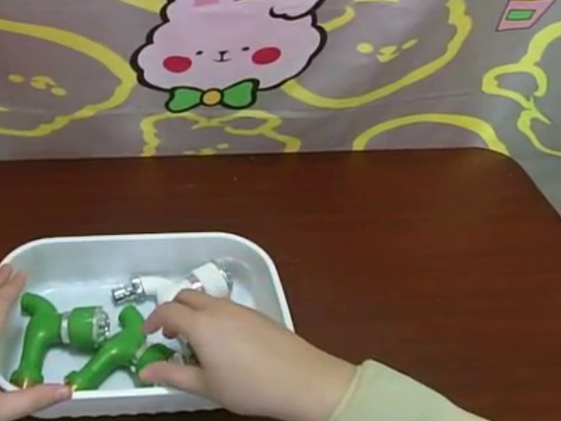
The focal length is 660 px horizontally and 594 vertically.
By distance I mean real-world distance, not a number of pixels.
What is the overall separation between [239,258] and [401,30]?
0.965ft

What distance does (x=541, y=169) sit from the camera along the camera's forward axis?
837 millimetres

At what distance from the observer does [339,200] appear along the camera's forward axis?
78.9 cm

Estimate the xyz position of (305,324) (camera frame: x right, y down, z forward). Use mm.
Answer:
(19, 114, 653)

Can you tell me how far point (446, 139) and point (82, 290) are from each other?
51.0cm

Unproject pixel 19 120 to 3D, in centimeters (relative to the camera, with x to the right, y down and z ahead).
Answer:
(-28.3, -10.5, 67.7)

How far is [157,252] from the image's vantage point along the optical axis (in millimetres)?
642

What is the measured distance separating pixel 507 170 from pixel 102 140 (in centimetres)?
49.7

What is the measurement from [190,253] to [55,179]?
204mm

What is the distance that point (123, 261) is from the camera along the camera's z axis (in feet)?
2.072

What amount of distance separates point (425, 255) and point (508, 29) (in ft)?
0.914

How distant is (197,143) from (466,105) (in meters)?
0.319

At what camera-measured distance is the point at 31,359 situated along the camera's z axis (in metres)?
0.546

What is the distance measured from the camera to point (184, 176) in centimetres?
77.3

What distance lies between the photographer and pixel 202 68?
660mm

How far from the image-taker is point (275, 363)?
459 millimetres

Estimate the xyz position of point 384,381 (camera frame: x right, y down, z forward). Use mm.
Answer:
(60, 115, 453)

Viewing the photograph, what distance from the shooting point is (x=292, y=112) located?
0.749 metres
